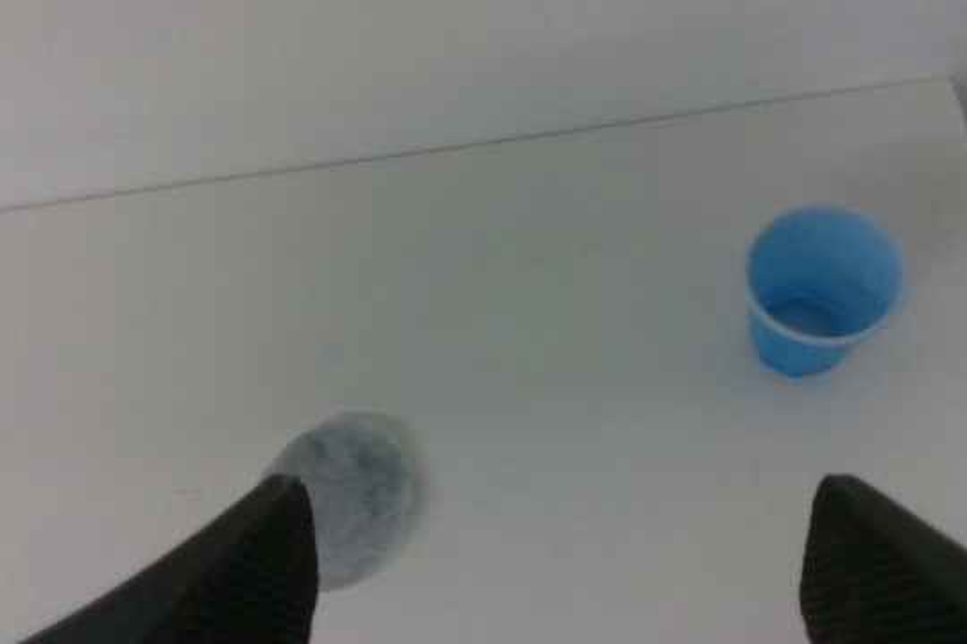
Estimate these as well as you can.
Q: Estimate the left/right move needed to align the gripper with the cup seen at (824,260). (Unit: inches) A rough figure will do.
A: Right 6 inches.
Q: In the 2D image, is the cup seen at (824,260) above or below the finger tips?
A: Above.
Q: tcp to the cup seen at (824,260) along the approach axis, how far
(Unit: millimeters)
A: Approximately 287 millimeters.
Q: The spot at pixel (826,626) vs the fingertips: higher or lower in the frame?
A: Lower.
